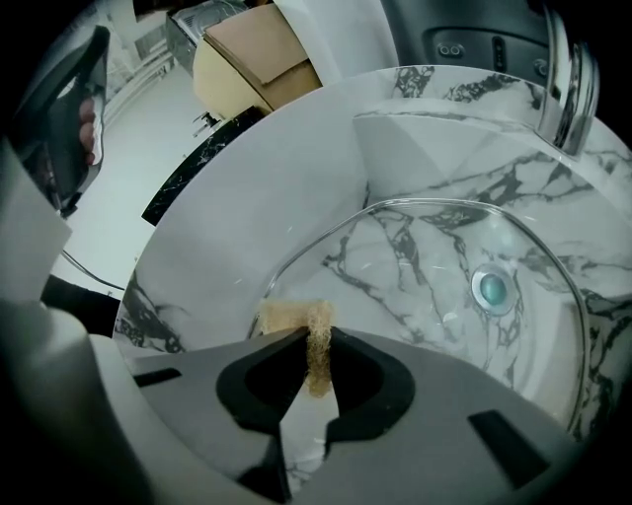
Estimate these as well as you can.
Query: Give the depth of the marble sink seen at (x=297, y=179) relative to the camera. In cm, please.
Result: Maybe 12.5 cm.
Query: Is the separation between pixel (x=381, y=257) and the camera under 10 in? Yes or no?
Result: Yes.
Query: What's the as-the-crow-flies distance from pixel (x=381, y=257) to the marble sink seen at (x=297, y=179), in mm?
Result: About 130 mm.
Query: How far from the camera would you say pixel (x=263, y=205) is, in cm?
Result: About 11.6 cm from the camera.
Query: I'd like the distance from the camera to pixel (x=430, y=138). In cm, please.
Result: It's 9.0 cm away.
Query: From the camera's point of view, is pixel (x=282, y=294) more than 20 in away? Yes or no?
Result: No.
